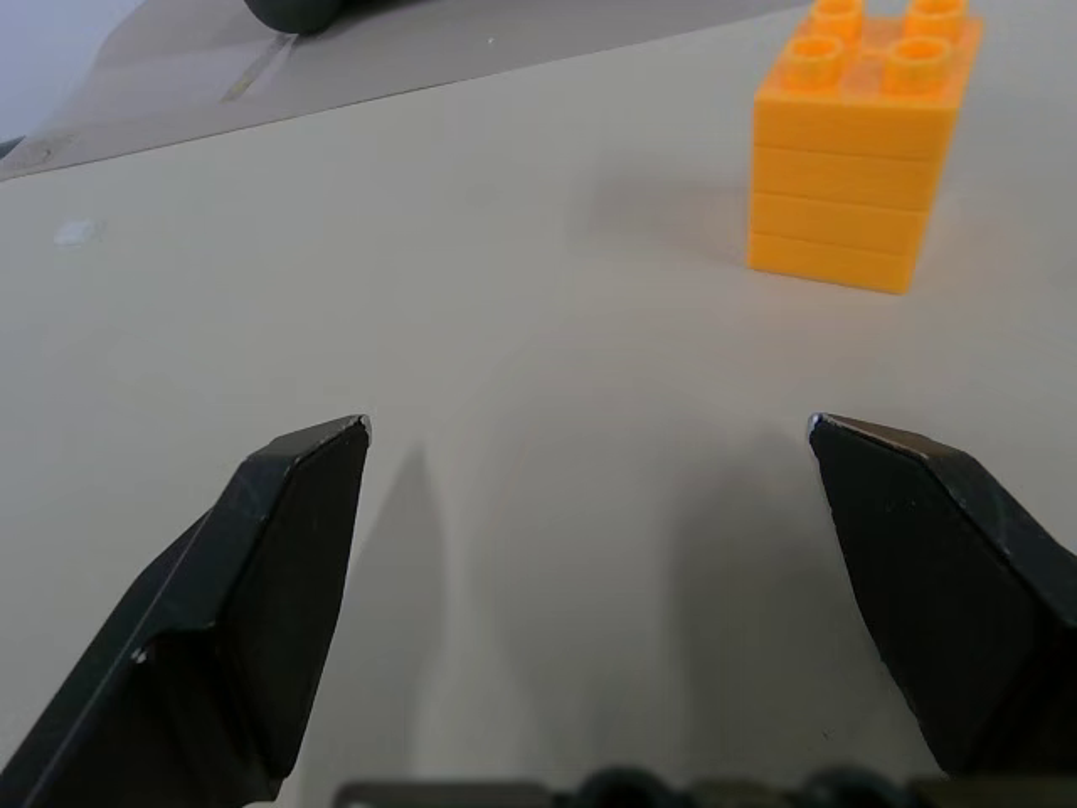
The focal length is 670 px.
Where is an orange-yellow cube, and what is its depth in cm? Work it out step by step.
Pixel: (862, 147)
Opposite edges: (755, 105), (944, 159)
Span in pixels = √((944 - 755)² + (159 - 105)²) = 197 px
Real span ≈ 3.3 cm
Depth = focal length × real span / span in pixels = 670 × 3.3 / 197 = 11.2 cm
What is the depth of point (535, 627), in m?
0.101
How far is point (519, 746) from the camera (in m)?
0.091
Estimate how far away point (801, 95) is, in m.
0.115
